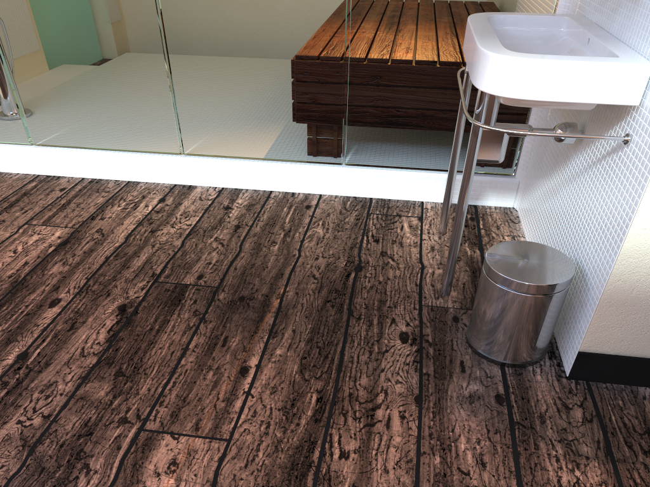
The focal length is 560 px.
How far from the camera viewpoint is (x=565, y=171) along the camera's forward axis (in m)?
1.67

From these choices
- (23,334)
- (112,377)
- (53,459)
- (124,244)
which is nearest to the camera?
(53,459)

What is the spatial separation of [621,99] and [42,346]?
5.09ft

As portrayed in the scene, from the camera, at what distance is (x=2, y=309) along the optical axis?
66.3 inches

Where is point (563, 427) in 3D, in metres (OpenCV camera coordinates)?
(0.57, 0.38, 1.33)

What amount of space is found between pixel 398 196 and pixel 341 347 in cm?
96

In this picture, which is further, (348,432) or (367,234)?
(367,234)

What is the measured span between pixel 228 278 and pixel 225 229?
0.33 meters

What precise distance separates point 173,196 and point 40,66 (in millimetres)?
723

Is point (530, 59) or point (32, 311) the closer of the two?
point (530, 59)

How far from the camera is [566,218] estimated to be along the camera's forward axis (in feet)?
5.27

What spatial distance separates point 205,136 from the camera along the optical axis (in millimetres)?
2327

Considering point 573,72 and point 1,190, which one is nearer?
point 573,72

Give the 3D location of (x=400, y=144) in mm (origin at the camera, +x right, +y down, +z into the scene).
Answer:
(298, -480, 2227)

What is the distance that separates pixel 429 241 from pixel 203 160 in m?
1.01

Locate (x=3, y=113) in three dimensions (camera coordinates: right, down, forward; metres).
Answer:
(-1.37, -0.65, 2.40)

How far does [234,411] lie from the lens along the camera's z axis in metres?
1.36

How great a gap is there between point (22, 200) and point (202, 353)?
4.26 feet

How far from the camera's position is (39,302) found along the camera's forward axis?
1718 millimetres

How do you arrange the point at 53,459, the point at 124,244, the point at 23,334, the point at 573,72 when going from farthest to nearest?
the point at 124,244 → the point at 23,334 → the point at 53,459 → the point at 573,72

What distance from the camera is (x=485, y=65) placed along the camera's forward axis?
1.23m

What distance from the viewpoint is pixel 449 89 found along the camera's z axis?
2075 mm

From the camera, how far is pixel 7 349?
5.04 feet
